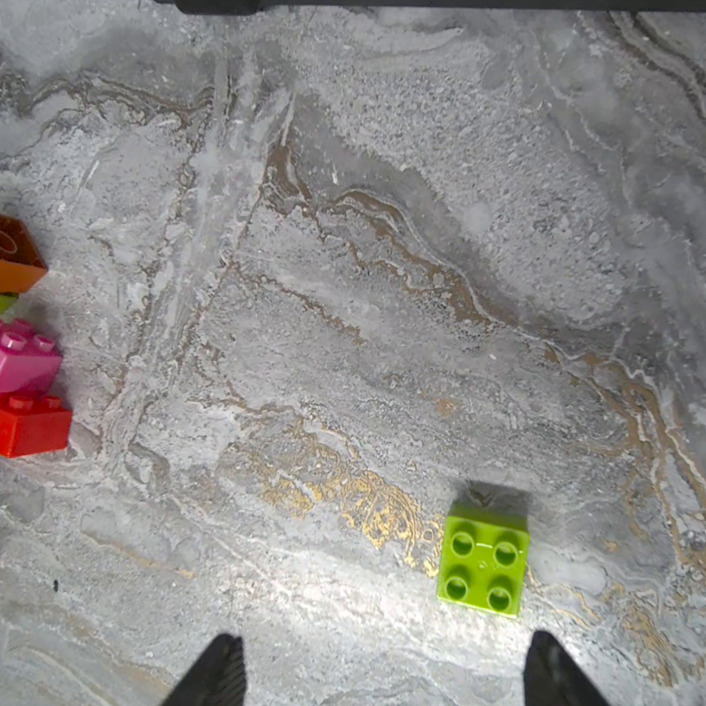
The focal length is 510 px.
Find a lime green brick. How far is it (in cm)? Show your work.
Position in the image: (486, 540)
Edge pixels: (442, 554), (526, 568)
Size in pixels = √((526 - 442)² + (568 - 554)²) = 85 px
True size ≈ 3.2 cm
Depth = focal length × true size / size in pixels = 510 × 3.2 / 85 = 19.2 cm
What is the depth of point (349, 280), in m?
0.224
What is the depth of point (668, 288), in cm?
19.5
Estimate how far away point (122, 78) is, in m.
0.251
